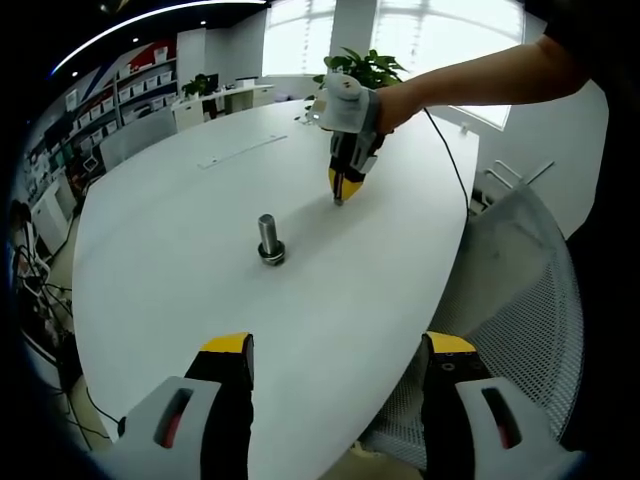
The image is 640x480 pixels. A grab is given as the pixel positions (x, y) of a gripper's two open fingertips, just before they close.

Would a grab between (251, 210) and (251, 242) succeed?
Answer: No

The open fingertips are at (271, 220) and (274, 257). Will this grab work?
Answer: Yes

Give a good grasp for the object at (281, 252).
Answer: [[247, 232], [292, 246]]

